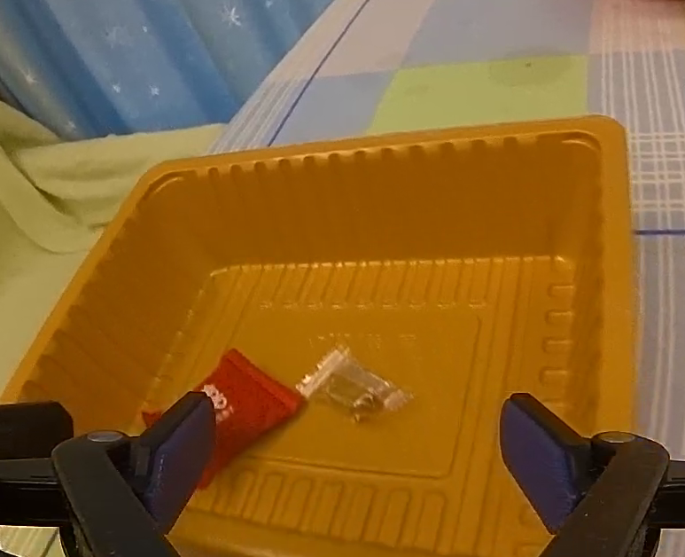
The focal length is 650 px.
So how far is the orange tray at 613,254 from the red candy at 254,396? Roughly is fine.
17 cm.

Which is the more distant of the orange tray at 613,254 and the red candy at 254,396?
The red candy.

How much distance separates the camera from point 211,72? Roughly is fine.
103 cm.

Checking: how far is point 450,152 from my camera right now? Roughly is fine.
31 cm.

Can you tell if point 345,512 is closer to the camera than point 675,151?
Yes.

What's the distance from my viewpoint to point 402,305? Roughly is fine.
34 cm.

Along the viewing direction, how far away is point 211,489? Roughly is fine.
30 cm.

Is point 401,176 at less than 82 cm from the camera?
Yes.

